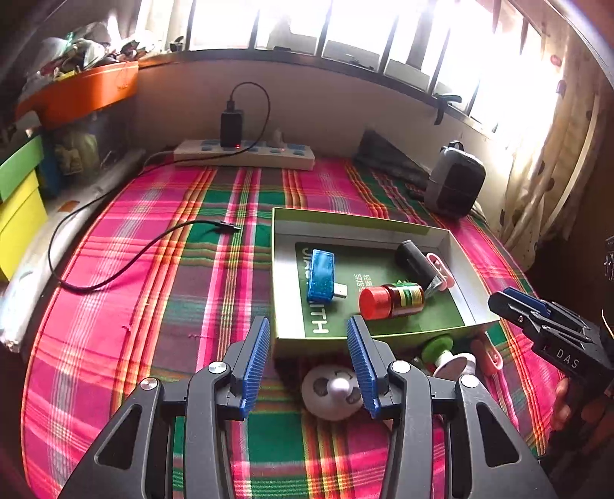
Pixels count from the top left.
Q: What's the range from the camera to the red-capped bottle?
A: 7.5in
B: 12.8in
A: A
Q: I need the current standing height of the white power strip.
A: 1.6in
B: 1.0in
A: B
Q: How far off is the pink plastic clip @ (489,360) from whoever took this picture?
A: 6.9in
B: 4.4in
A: A
